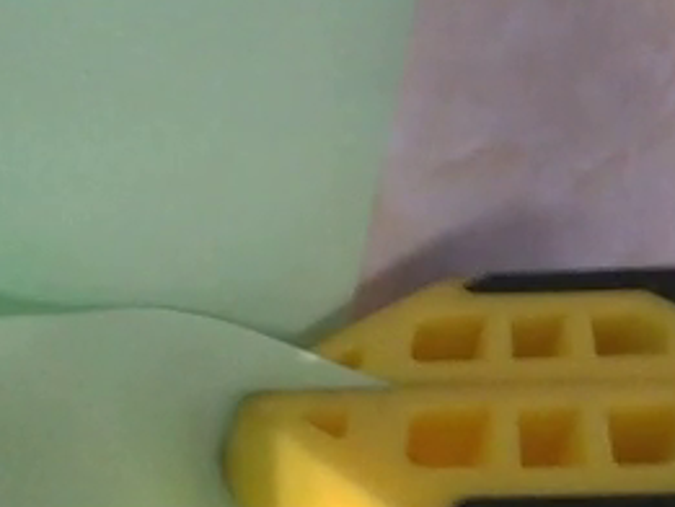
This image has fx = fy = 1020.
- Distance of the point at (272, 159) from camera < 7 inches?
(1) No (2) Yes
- 2
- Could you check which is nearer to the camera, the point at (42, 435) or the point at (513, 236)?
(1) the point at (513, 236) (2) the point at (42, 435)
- 2
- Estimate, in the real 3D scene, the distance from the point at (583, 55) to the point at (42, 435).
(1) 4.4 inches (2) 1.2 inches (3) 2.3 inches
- 1
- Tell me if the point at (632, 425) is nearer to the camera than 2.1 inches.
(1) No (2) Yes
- 1
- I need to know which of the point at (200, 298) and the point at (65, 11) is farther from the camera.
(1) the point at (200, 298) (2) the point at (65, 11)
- 1
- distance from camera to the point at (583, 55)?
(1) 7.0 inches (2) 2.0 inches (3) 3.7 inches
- 1
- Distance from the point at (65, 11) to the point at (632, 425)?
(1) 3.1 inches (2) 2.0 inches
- 1
